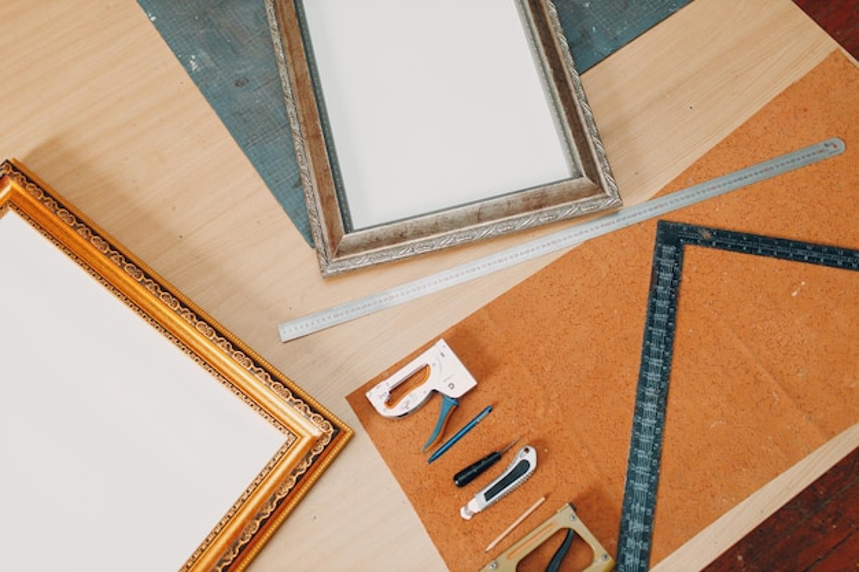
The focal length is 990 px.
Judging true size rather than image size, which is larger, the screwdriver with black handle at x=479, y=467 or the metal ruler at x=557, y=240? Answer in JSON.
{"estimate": "metal ruler"}

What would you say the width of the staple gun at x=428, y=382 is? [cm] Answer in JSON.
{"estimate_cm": 13}

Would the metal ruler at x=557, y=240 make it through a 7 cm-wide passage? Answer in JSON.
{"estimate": true}

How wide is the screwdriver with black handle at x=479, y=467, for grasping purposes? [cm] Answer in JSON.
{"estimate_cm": 2}

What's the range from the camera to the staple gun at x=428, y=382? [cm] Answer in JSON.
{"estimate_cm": 164}

